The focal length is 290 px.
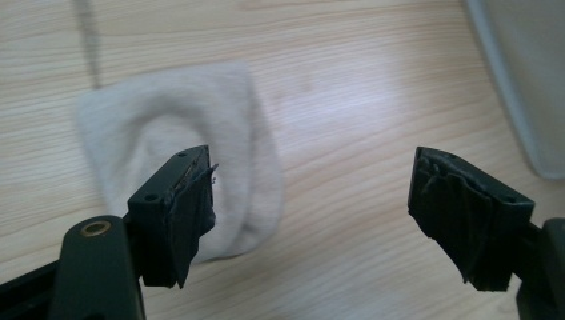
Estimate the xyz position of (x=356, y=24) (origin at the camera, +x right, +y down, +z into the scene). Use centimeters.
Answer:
(4.8, -8.8, 18.7)

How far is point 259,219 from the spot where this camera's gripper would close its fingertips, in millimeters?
55

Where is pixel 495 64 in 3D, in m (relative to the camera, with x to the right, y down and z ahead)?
(0.144, -0.065, 0.194)

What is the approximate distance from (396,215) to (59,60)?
0.686ft

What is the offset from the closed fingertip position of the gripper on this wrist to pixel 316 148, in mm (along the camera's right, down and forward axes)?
(10, -9, 60)

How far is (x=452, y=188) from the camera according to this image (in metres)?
0.081

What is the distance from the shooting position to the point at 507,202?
2.66 inches

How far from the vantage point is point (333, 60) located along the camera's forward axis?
18.1 cm

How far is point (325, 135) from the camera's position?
17.3 centimetres

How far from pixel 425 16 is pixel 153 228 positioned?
215 millimetres

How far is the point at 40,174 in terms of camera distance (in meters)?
0.146

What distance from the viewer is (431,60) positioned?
0.192m

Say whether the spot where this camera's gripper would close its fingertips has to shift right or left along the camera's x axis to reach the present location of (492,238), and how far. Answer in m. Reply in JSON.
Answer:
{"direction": "right", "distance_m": 0.041}

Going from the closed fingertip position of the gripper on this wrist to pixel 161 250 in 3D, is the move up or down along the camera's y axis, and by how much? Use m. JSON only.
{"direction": "down", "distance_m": 0.020}

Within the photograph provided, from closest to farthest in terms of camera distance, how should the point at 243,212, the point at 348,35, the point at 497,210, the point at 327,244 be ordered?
the point at 497,210 → the point at 243,212 → the point at 327,244 → the point at 348,35

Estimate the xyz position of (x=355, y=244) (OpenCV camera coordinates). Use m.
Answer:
(0.042, 0.049, 0.167)

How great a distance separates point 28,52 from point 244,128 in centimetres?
12.3

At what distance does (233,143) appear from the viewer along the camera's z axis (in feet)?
0.474

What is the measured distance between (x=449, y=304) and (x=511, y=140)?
0.380 feet

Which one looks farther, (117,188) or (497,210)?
(117,188)

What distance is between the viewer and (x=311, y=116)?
173 millimetres

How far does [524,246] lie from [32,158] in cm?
20.1

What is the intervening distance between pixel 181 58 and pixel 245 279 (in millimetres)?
129

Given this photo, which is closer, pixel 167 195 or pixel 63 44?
pixel 167 195

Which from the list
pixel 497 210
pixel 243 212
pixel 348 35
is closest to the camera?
pixel 497 210

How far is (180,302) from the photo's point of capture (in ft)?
0.486

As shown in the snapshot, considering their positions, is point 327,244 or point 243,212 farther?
point 327,244
